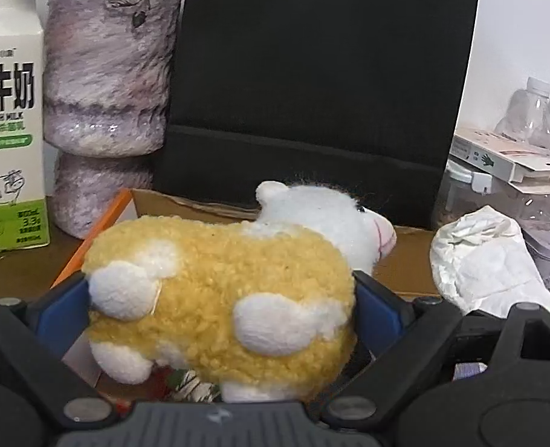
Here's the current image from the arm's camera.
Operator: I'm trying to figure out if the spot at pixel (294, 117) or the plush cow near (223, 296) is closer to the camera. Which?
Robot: The plush cow near (223, 296) is closest.
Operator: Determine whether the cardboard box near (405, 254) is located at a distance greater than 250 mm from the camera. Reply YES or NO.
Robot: YES
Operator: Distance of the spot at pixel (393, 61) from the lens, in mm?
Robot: Its depth is about 356 mm.
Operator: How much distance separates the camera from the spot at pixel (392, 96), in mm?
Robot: The spot at pixel (392, 96) sits about 368 mm away.
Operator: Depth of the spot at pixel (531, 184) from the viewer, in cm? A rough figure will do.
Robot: Roughly 39 cm.
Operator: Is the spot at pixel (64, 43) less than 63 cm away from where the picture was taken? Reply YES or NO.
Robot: YES
